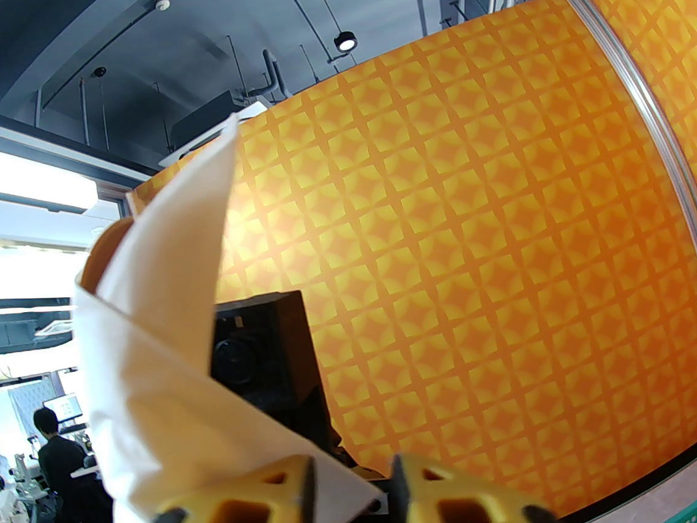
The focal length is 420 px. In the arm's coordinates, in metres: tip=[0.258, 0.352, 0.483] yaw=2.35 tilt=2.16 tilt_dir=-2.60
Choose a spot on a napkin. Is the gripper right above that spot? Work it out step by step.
Napkin: pixel (148, 357)
Going straight down, the gripper lands at: (352, 457)
Offset right in the image ≈ -0.031 m
Offset up in the image ≈ -0.019 m, after correcting for the viewing angle (in raw pixels, the point is above the landing spot)
Image right, in the arm's axes = (cos(yaw), sin(yaw)) = (cos(2.35), sin(2.35)) = (-0.703, 0.711)
Image up, in the arm's axes = (-sin(yaw), cos(yaw)) = (-0.711, -0.703)
Move = offset right * image right + offset up * image up = -0.031 * (-0.703, 0.711) + (-0.019) * (-0.711, -0.703) = (0.035, -0.009) m
Target = tip + move = (0.258, 0.352) + (0.035, -0.009) = (0.293, 0.343) m
Distance to move = sqrt(0.035^2 + (-0.009)^2) = 0.036 m
Lined up (within 0.02 m)? 0.036 >= 0.02, so no
